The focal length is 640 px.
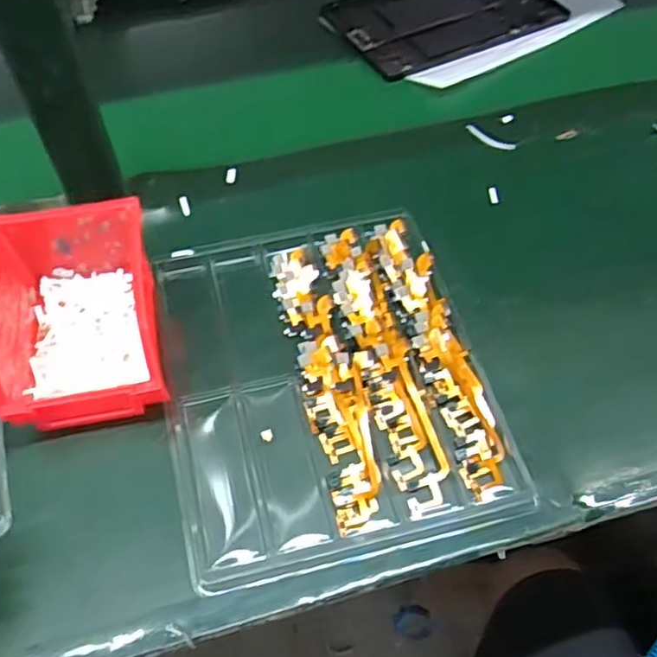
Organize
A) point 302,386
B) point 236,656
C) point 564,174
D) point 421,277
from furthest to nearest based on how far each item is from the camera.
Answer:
1. point 236,656
2. point 564,174
3. point 421,277
4. point 302,386

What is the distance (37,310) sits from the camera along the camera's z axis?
0.489 m

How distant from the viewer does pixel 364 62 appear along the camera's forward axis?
716mm

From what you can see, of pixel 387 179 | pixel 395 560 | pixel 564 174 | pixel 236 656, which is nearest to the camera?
pixel 395 560

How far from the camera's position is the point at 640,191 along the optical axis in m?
0.586

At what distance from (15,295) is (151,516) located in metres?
0.186

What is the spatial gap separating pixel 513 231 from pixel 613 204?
0.293 feet

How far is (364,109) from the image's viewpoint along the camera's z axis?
698mm

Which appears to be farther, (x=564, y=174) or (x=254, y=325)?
(x=564, y=174)

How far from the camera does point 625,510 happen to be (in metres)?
0.404

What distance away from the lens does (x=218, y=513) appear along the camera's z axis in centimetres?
39.3

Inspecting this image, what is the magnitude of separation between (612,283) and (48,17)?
47.3cm

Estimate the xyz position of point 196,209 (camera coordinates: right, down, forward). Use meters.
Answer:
(-0.113, -0.098, 0.562)

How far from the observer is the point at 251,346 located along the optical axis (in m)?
0.469

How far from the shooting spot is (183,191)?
56.7 centimetres

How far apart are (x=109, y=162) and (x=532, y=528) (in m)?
0.413

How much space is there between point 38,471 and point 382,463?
0.755 ft

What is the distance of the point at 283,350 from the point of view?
0.462 metres

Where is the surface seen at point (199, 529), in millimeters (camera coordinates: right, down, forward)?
(-80, 126, 384)

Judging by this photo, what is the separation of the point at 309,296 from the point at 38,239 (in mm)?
203

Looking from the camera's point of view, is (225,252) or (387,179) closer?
(225,252)

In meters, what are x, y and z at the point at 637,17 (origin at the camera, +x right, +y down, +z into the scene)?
(0.591, -0.583, 1.292)

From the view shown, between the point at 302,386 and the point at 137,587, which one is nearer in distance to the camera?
the point at 137,587
